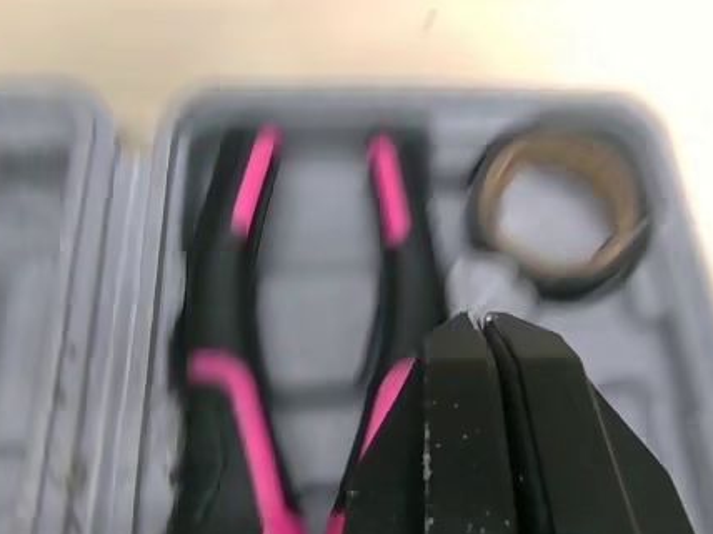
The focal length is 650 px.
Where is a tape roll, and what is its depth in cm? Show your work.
Pixel: (593, 160)
Endpoints: (467, 212), (648, 212)
Size in pixels = 648 - 467 = 181 px
Actual size: about 4.3 cm
Distance from the camera = focal length * actual size / size in pixels = 650 * 4.3 / 181 = 15.4 cm
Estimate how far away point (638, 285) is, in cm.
14.9
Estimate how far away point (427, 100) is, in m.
0.154
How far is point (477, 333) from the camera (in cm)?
8.3
